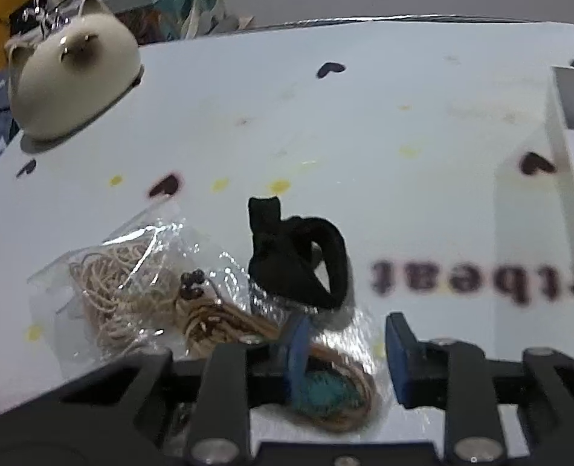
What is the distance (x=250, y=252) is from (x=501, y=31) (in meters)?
0.365

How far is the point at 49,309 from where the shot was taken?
30.9cm

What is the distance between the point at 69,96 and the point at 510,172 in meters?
0.445

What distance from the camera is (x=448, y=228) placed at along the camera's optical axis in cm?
27.3

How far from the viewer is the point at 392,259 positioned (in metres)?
0.268

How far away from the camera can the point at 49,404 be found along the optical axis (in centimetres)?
6.6

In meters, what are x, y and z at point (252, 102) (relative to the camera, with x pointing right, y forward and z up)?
(-0.035, 0.418, 0.124)

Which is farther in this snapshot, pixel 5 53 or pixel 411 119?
pixel 5 53

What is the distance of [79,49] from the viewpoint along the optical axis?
0.433 metres

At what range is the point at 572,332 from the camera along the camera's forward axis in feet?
0.676

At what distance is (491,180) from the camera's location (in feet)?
0.944

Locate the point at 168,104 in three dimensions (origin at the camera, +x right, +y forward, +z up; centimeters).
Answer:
(-12.9, 45.5, 13.5)

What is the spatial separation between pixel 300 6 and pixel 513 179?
0.991 meters

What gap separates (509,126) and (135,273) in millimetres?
295

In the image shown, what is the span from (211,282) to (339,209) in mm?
108

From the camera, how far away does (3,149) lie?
745 mm

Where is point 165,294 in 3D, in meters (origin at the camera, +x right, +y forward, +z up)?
(-0.072, 0.256, -0.036)

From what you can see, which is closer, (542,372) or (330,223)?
(542,372)

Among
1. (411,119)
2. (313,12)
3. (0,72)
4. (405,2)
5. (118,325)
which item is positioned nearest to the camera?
(118,325)

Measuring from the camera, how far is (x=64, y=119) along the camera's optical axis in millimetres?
456

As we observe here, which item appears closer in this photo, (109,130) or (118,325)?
(118,325)

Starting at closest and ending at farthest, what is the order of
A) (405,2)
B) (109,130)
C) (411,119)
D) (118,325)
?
1. (118,325)
2. (411,119)
3. (109,130)
4. (405,2)

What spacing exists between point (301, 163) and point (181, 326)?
6.34 inches
